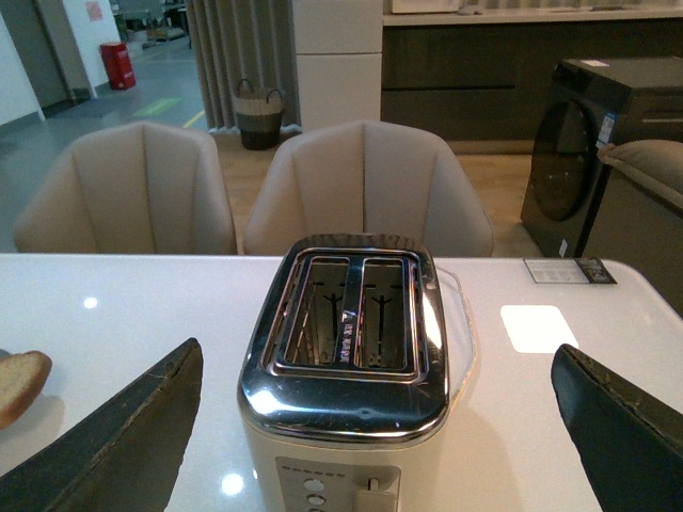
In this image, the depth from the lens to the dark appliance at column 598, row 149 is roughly one hundred sixty-four centimetres.
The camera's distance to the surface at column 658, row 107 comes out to one hundred forty-nine centimetres.
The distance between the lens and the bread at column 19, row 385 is forty-four centimetres.
